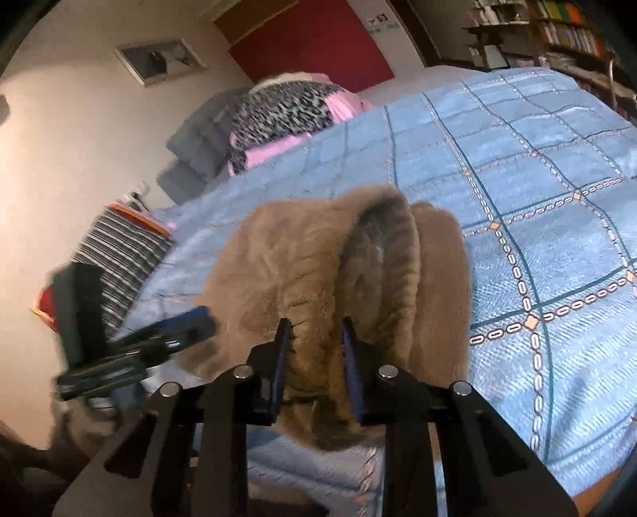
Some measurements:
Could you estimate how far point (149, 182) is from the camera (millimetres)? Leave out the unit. 1262
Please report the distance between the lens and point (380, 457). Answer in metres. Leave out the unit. 0.137
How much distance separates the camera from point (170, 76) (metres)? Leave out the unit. 1.501
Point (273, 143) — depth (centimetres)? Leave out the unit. 111.5
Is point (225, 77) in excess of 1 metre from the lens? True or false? true
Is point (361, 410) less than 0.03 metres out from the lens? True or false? false
